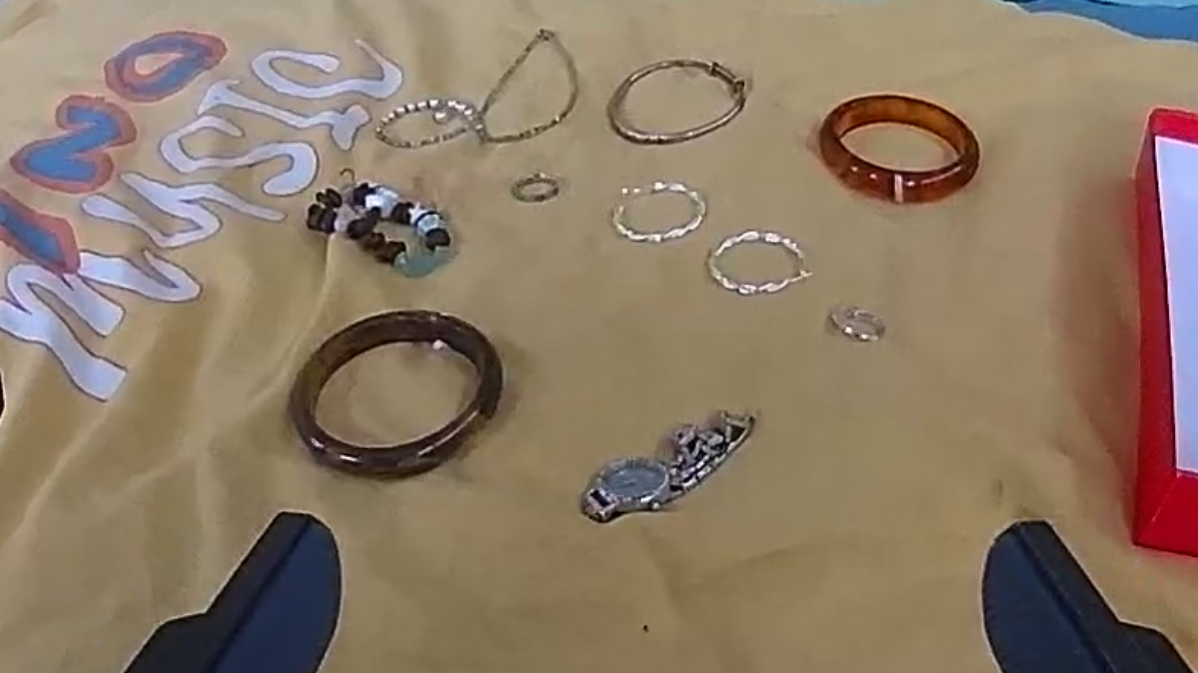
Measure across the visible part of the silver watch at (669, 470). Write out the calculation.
Physical size ≈ 6.1 cm
Opposite edges: (585, 513), (750, 429)
Size in the image = √((750 - 585)² + (513 - 429)²) = 185 px
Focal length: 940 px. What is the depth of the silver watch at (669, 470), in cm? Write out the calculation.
Distance from the camera = focal length · physical size / size in the image = 940 · 6.1 / 185 = 31.0 cm
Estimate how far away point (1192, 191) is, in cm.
37.9
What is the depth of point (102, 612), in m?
0.248
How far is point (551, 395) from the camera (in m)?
0.323
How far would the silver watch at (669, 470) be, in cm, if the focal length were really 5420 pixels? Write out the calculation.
Distance from the camera = focal length · physical size / size in the image = 5420 · 6.1 / 185 = 178.7 cm
